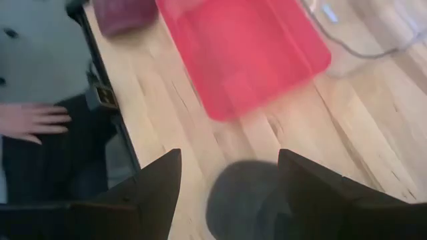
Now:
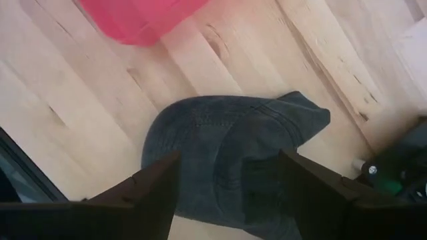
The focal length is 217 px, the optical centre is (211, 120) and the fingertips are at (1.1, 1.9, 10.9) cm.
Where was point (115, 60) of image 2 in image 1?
[208, 126]
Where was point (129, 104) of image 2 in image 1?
[209, 155]
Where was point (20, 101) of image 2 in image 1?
[148, 138]
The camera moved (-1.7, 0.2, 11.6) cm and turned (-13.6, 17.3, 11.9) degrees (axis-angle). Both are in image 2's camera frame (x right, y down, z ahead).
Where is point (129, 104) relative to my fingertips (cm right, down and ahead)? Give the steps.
In image 1: (209, 155)
Lens distortion: small, but the parallax is too slight for a reliable depth
Estimated depth ≈ 25.1 cm
Right of the camera = (x − centre x) × depth / focal length = (129 − 211) × 25.1 / 217 = -9.5 cm
Down from the camera = (y − centre y) × depth / focal length = (104 − 120) × 25.1 / 217 = -1.9 cm
Offset = (right, down, depth) − fingertips = (-9.5, -1.9, 25.1) − (1.1, 1.9, 10.9) = (-10.6, -3.8, 14.2) cm
Between the fingers? no
